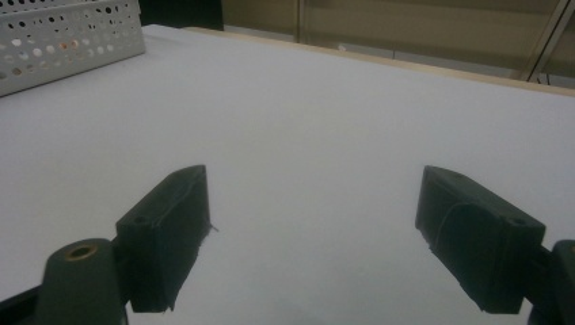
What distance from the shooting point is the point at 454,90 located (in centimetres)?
36.9

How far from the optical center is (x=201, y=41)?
21.21 inches

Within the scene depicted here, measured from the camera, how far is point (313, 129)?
29.1cm

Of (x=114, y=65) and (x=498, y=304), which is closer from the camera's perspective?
(x=498, y=304)

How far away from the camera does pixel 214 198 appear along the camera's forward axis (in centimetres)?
21.5

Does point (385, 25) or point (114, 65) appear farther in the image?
point (385, 25)

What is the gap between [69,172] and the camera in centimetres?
23.8

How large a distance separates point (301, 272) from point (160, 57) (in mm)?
433

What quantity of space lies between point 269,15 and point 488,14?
1.295 m

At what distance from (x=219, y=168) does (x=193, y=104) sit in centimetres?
12.6

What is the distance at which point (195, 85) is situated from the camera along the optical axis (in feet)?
1.238

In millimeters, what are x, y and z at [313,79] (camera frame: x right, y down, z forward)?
(36, -111, 394)

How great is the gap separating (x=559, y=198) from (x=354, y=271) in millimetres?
172

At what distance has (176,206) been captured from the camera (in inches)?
2.90

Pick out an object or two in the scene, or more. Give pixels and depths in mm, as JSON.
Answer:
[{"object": "basket", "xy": [68, 34], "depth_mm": 382}]

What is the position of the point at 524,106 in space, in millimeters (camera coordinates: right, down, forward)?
(270, -64, 333)

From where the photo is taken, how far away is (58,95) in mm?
355

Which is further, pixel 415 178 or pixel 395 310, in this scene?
pixel 415 178
